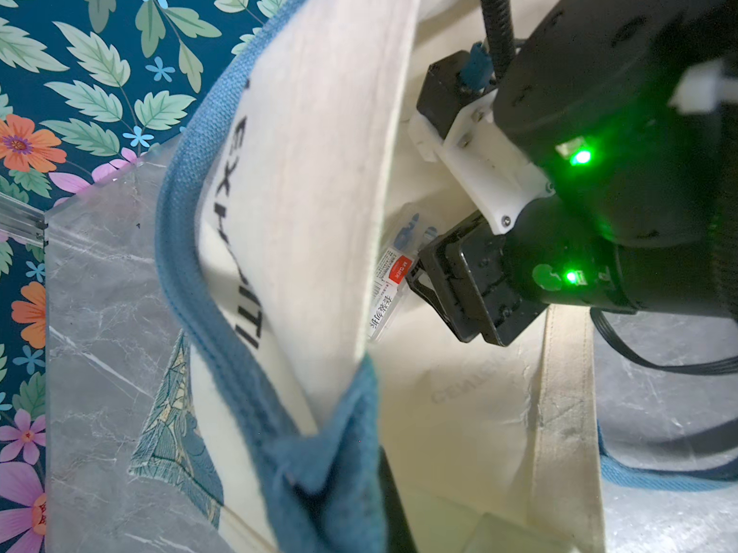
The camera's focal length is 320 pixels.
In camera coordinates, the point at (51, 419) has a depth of 370 millimeters.
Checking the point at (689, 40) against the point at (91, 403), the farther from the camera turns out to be the point at (91, 403).
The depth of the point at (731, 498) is 212 millimeters.
